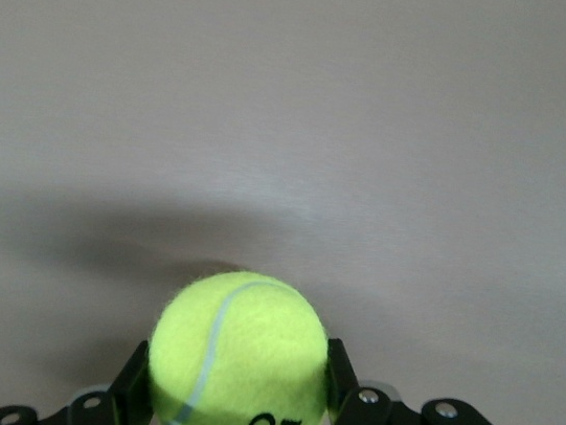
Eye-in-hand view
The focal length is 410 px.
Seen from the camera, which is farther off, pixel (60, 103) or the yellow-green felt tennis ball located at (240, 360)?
pixel (60, 103)
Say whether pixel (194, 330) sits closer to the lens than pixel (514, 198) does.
yes
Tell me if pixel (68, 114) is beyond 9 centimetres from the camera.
yes
